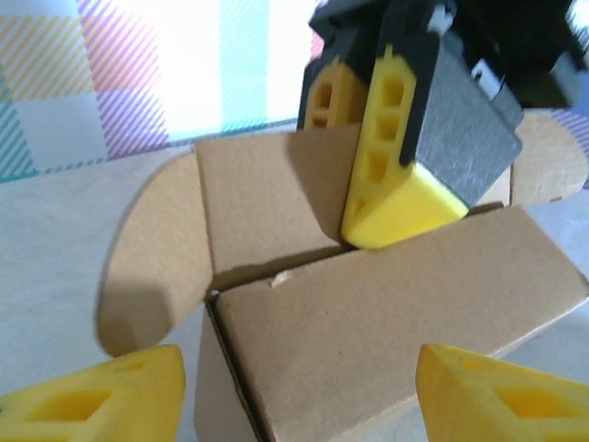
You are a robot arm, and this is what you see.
more remote of the spot at pixel (521, 260) and the spot at pixel (223, 291) = the spot at pixel (521, 260)
more remote of the spot at pixel (56, 45) and the spot at pixel (398, 197) = the spot at pixel (56, 45)
more remote of the spot at pixel (330, 223) and the spot at pixel (523, 189) = the spot at pixel (523, 189)
Distance (the spot at pixel (223, 291), the spot at pixel (398, 197)) = 0.06 m
the spot at pixel (303, 335) depth estimate = 0.12 m
true distance the spot at pixel (521, 260) to the spot at pixel (330, 223) = 0.08 m
